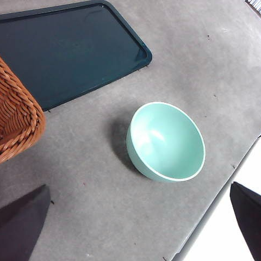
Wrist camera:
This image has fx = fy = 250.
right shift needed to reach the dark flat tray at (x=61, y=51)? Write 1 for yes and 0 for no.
0
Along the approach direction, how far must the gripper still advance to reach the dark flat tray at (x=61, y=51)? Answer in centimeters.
30.5 cm
